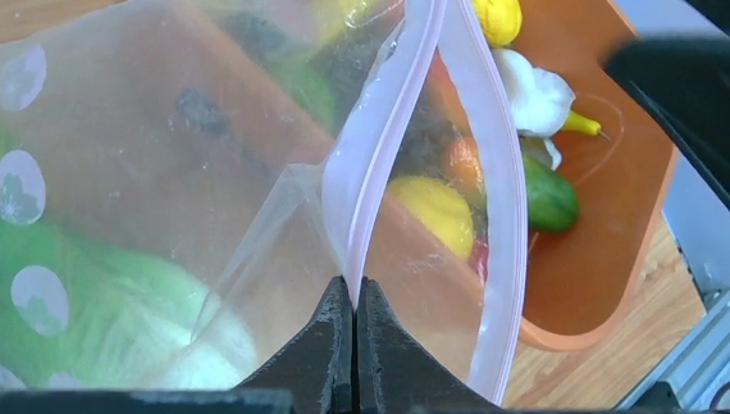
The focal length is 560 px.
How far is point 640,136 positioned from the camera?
17.47 inches

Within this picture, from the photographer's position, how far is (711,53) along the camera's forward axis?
6.59 inches

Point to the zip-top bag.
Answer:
[129,208]

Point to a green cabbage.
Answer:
(63,299)

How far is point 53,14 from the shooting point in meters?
0.382

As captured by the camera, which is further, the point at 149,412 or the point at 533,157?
the point at 533,157

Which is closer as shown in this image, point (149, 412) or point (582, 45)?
point (149, 412)

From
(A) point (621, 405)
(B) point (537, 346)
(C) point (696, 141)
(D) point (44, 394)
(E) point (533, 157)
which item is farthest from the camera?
(A) point (621, 405)

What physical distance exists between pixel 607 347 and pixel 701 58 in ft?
1.566

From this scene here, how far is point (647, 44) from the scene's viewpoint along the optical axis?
177 millimetres

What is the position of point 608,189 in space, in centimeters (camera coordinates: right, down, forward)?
(19.2, -1.4, 43.7)

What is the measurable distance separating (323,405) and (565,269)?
0.373 m

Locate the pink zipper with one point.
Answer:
(370, 168)

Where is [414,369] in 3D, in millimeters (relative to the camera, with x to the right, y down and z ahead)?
(8, 26, 86)

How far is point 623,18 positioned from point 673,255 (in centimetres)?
36.6

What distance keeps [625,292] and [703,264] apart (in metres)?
0.486

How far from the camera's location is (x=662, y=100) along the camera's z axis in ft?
0.604

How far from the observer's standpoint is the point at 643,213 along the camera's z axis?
397 millimetres

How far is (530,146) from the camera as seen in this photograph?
1.510 ft

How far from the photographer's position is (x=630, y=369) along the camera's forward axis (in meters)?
0.589
